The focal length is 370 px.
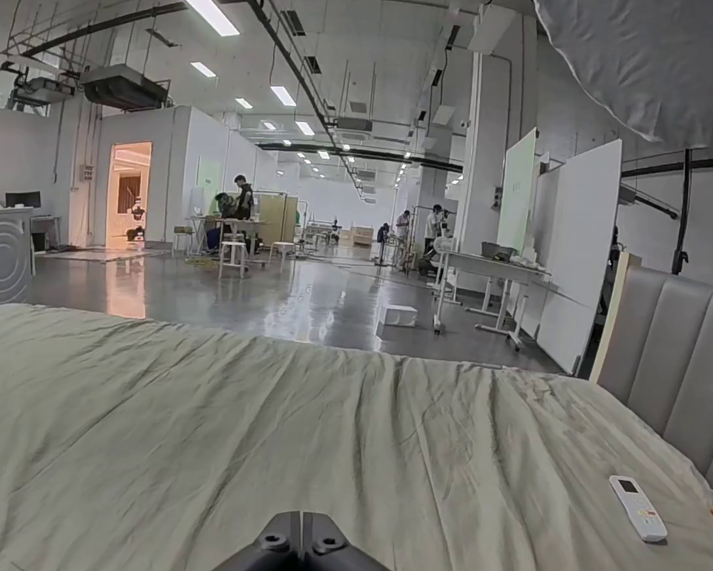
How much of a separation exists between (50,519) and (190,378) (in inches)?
15.35

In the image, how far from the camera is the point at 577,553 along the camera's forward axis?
304 mm

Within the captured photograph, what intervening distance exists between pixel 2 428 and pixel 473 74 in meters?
7.16

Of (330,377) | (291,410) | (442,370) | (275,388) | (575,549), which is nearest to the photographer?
(575,549)

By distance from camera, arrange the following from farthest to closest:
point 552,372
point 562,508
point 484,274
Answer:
point 484,274
point 552,372
point 562,508

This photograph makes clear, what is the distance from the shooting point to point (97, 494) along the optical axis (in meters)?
0.28

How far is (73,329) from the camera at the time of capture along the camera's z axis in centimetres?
76.0

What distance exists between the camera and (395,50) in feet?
21.57

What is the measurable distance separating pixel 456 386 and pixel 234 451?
0.51 m

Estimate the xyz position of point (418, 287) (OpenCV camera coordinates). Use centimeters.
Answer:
(97.0, 1.0, 585.7)

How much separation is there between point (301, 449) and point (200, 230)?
21.290 feet

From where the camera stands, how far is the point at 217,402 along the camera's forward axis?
0.54m

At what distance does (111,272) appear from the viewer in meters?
4.31

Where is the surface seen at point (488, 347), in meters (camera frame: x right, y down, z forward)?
(1.161, 0.499, 3.104)

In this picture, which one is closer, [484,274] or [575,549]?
[575,549]

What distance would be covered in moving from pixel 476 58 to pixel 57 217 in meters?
8.22

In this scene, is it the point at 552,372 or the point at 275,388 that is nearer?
the point at 275,388

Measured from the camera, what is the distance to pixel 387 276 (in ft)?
21.08

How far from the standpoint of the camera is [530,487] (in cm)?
43.2

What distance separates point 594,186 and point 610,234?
0.52m

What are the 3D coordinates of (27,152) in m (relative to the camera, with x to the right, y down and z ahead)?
(-6.173, -3.040, 5.118)

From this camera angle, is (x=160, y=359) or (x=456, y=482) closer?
(x=456, y=482)

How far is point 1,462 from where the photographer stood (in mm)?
268
